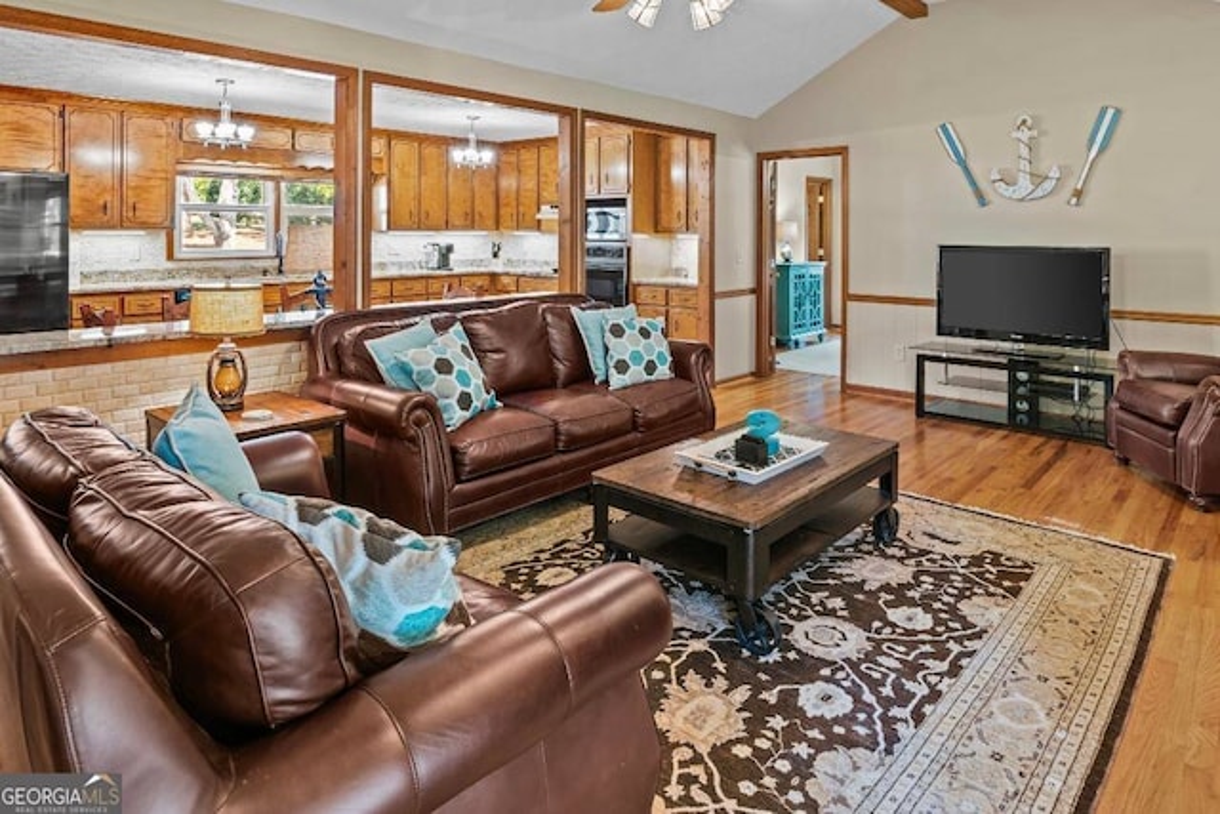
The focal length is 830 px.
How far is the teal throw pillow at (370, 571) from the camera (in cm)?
142.4
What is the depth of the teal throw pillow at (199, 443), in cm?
186.1
